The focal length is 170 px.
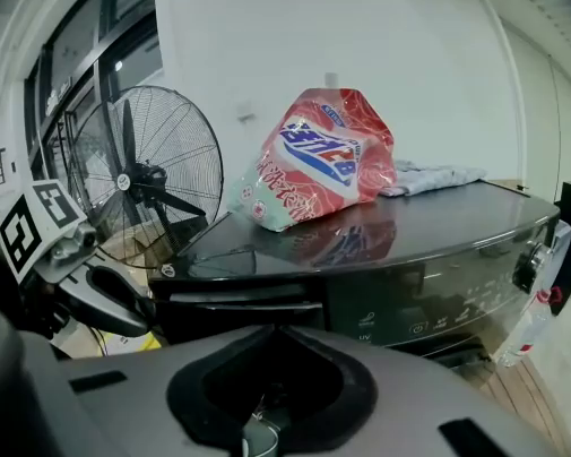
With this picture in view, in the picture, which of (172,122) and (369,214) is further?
(172,122)

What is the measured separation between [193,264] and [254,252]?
0.078 metres

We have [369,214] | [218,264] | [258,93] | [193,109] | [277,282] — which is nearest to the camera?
[277,282]

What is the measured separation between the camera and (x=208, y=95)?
2.288ft

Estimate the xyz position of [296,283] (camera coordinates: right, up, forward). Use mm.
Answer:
(9, -42, 126)

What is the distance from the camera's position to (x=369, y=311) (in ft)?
0.402

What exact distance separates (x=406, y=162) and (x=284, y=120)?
0.340 meters

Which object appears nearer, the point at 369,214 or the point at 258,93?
the point at 369,214

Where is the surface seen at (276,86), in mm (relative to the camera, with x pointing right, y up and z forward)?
(-37, 663, 680)

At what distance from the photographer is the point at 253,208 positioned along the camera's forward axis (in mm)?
226

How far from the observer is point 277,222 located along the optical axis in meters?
0.211

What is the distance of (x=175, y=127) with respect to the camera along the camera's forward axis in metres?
0.549

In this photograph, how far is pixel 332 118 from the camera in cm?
23.7

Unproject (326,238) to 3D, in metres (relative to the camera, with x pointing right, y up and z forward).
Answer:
(0.042, -0.009, 0.172)

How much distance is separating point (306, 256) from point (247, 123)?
83.0 centimetres

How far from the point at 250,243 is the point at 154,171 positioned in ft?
2.255

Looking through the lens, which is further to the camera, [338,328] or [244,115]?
[244,115]

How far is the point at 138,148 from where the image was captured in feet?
1.778

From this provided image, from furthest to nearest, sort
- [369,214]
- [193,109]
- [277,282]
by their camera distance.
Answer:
[193,109], [369,214], [277,282]

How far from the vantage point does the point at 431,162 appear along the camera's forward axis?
0.732 m

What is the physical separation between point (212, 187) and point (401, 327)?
27.40 inches

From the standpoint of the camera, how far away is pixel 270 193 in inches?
8.48

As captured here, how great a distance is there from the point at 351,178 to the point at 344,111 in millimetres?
109
